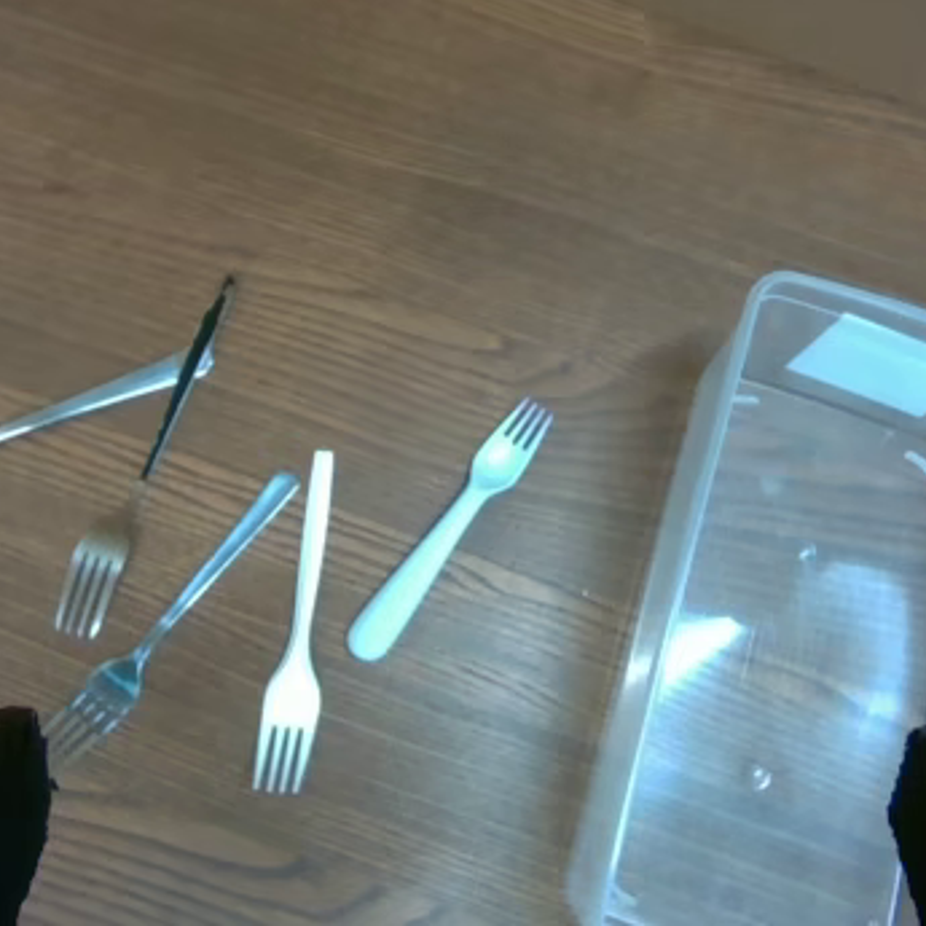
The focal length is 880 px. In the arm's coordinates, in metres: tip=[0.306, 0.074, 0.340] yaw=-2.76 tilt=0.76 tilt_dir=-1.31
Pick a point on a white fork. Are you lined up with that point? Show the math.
White fork: pixel (291, 696)
Where the gripper would land if lowered vertically: (386, 721)
Error right in the image ≈ -0.046 m
Error up in the image ≈ 0.011 m
Image right, in the arm's axes = (cos(yaw), sin(yaw)) = (cos(-2.76), sin(-2.76)) = (-0.928, -0.372)
Image up, in the arm's axes = (-sin(yaw), cos(yaw)) = (0.372, -0.928)
Move = error right × image right + error up × image up = -0.046 × (-0.928, -0.372) + 0.011 × (0.372, -0.928) = (0.047, 0.007) m
New position = tip + move = (0.306, 0.074) + (0.047, 0.007) = (0.353, 0.081) m
Distance to move = √(0.047² + 0.007²) = 0.048 m
Lined up (within 0.02 m)? 0.048 ≥ 0.02, so no
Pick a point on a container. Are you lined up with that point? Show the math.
Container: pixel (876, 581)
Where the gripper would land if lowered vertically: (386, 721)
Error right in the image ≈ 0.263 m
Error up in the image ≈ 0.075 m
Image right, in the arm's axes = (cos(yaw), sin(yaw)) = (cos(-2.76), sin(-2.76)) = (-0.928, -0.372)
Image up, in the arm's axes = (-sin(yaw), cos(yaw)) = (0.372, -0.928)
Move = error right × image right + error up × image up = 0.263 × (-0.928, -0.372) + 0.075 × (0.372, -0.928) = (-0.216, -0.167) m
New position = tip + move = (0.306, 0.074) + (-0.216, -0.167) = (0.090, -0.093) m
Distance to move = √((-0.216)² + (-0.167)²) = 0.273 m
Lined up (within 0.02 m)? 0.273 ≥ 0.02, so no
